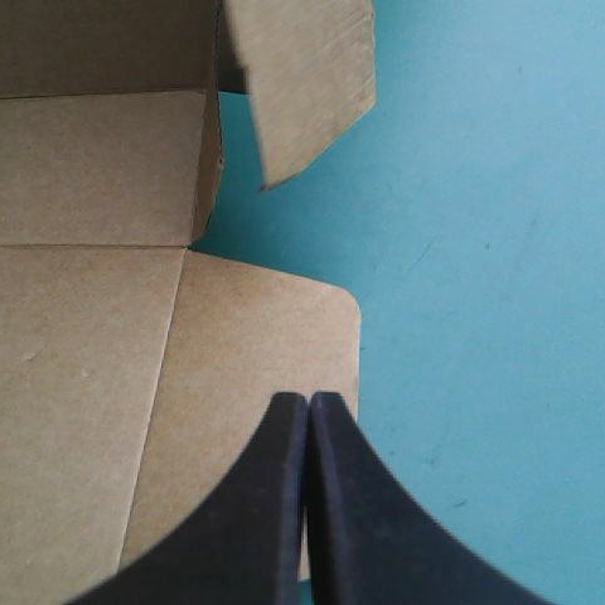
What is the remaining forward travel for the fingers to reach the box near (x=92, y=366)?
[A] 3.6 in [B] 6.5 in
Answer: B
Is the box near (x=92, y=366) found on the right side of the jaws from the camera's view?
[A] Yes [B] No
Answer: B
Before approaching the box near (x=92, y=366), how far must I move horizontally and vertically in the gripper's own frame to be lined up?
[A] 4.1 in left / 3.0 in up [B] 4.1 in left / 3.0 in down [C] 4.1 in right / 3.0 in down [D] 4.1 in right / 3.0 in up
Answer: B
